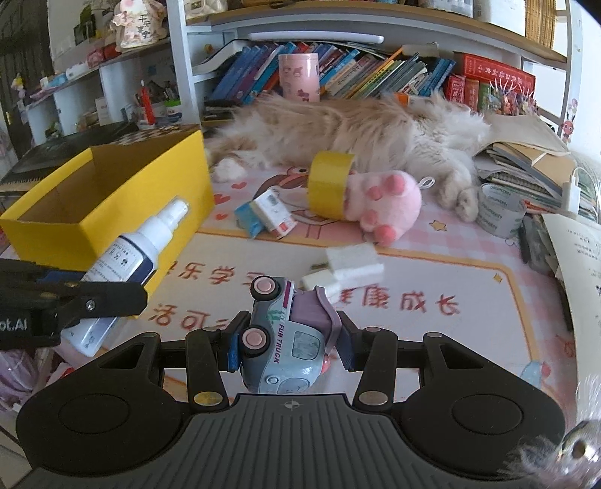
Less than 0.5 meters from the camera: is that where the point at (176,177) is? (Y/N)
Y.
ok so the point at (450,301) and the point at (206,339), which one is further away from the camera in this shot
Between the point at (450,301) and the point at (206,339), the more distant from the lens is the point at (450,301).
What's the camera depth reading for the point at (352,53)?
The point at (352,53) lies at roughly 0.504 meters from the camera.
